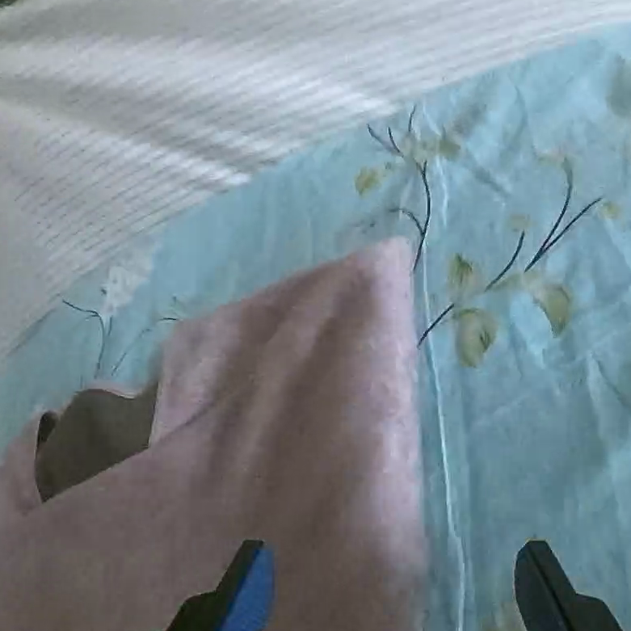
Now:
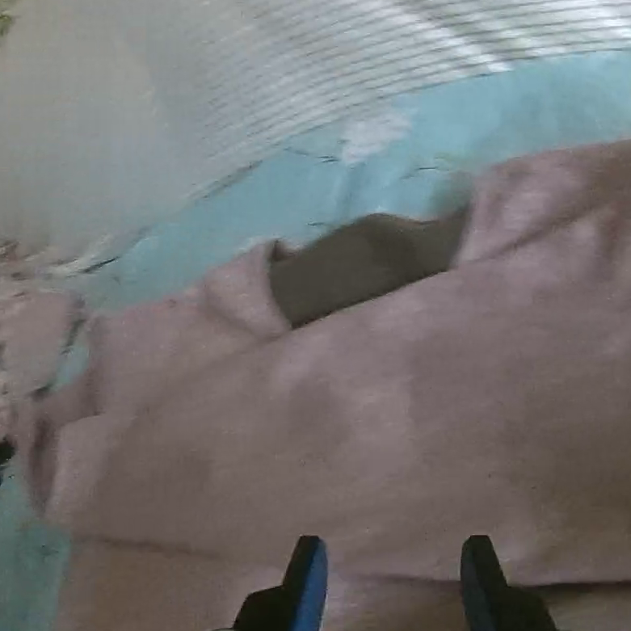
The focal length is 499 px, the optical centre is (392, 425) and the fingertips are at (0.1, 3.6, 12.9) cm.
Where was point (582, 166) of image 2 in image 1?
[247, 320]
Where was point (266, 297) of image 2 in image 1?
[34, 477]
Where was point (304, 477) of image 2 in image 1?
out of view
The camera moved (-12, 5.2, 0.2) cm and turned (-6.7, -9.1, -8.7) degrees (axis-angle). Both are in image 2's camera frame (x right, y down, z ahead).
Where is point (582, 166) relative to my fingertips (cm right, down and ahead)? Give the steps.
In image 1: (247, 320)
Lens distortion: too large to triangulate
Estimated depth ~ 22.9 cm
Right of the camera ~ 10.3 cm
Down from the camera ~ -14.0 cm
From the fingertips = (right, down, depth) - fingertips = (10.3, -14.0, 22.9) - (0.1, 3.6, 12.9) = (10.2, -17.6, 10.0) cm
Would closing now pinch that exact spot? no
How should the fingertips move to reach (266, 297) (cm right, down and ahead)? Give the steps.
In image 1: (34, 477)
Lens distortion: too large to triangulate
Estimated depth ~ 32.2 cm
Right of the camera ~ -8.6 cm
Down from the camera ~ -8.6 cm
From the fingertips = (right, down, depth) - fingertips = (-8.6, -8.6, 32.2) - (0.1, 3.6, 12.9) = (-8.7, -12.2, 19.3) cm
Would closing now pinch that exact spot? no
